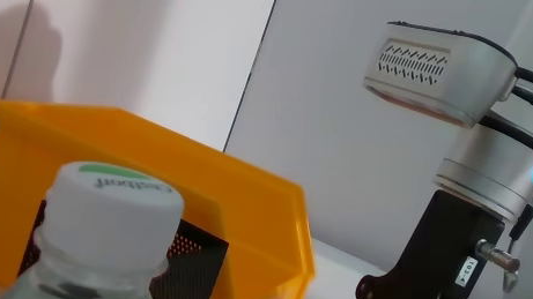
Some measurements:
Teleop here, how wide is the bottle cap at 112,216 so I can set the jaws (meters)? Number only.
0.032

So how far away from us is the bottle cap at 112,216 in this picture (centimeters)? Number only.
16.4

